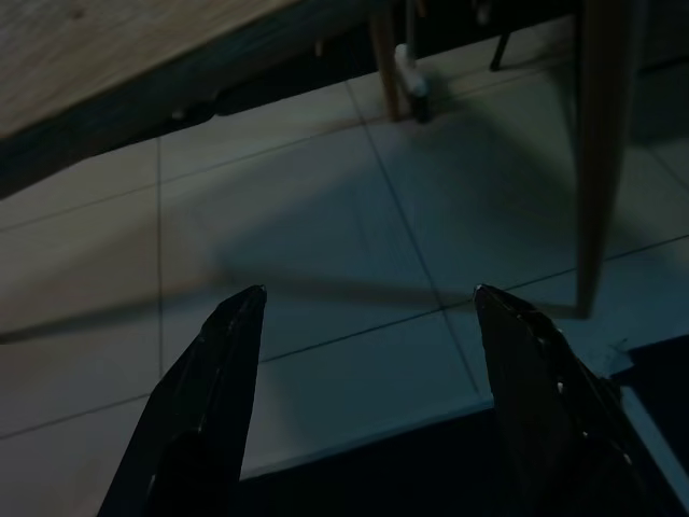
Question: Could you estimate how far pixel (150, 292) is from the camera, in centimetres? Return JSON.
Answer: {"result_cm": 96.1}

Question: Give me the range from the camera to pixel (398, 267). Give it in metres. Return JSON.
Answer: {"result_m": 0.899}

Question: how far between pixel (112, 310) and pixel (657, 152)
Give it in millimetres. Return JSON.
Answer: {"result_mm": 1220}

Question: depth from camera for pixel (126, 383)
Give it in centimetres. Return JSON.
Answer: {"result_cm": 85.9}

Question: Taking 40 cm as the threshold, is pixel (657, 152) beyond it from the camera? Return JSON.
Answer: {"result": true}

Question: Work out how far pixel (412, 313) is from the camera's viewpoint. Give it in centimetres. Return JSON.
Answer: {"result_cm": 84.4}

